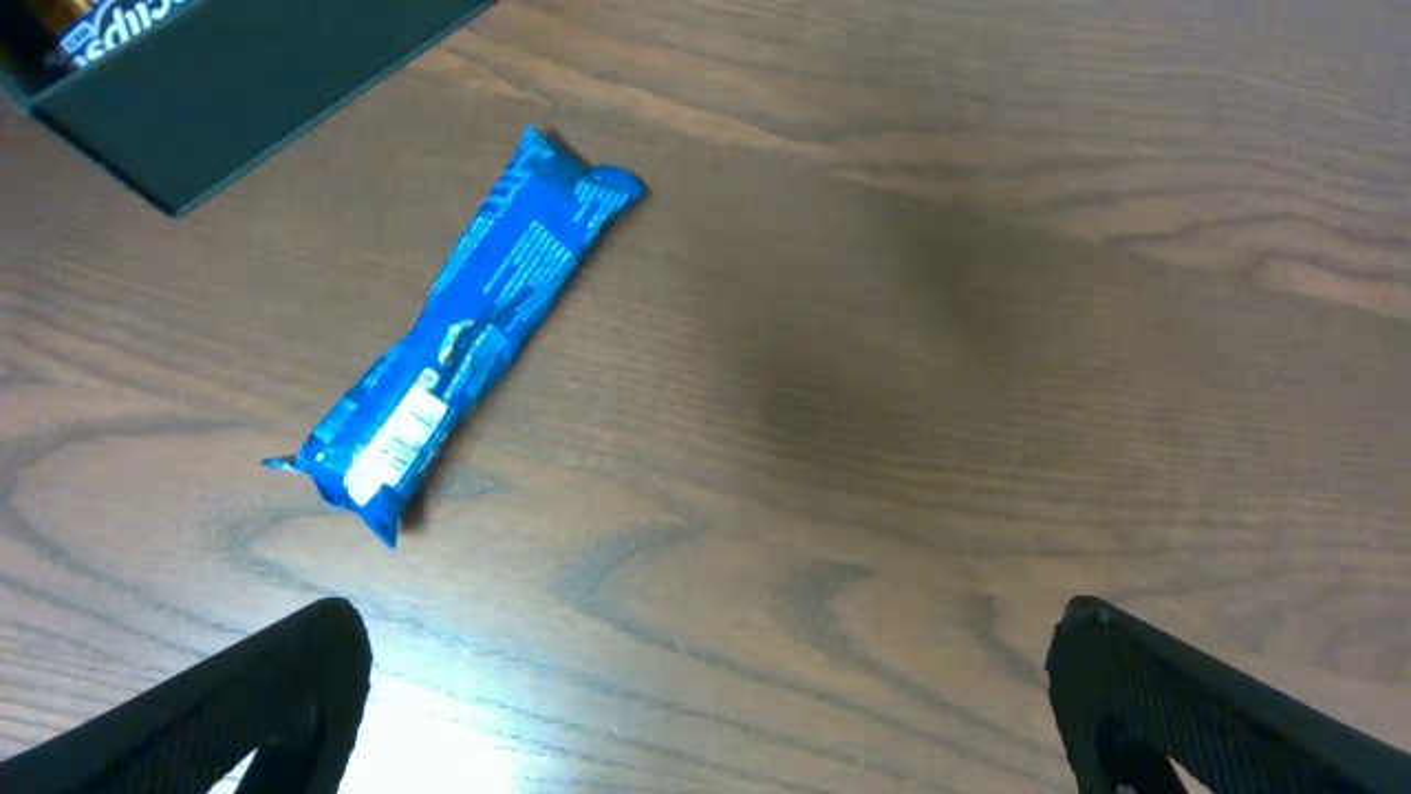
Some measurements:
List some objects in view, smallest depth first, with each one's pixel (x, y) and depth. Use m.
blue snack bar: [371, 453]; 0.267 m
dark green box: [199, 100]; 0.281 m

